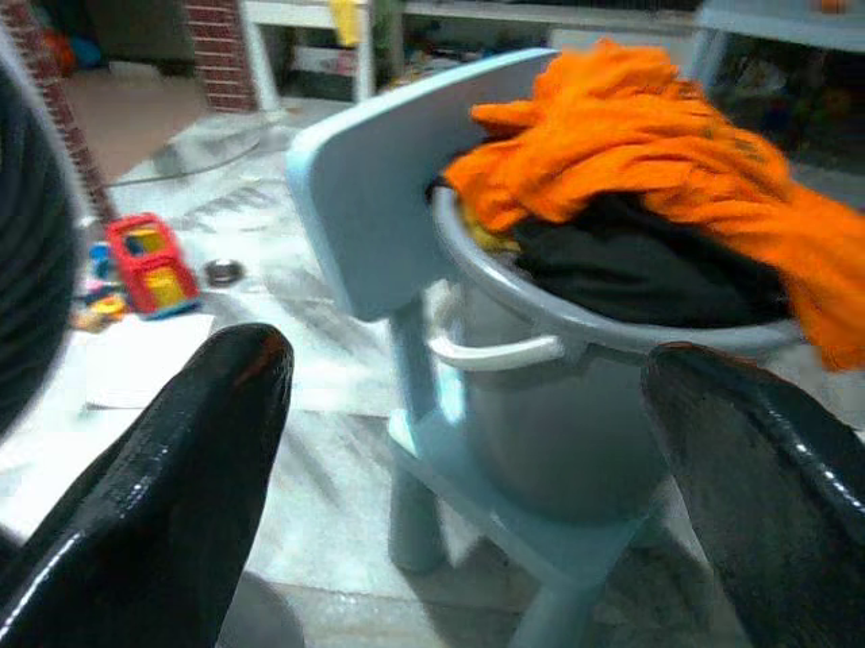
<question>Give an estimate of the overall length of the black garment at (x=635, y=266).
a: 4.4 inches b: 6.5 inches</question>
<answer>b</answer>
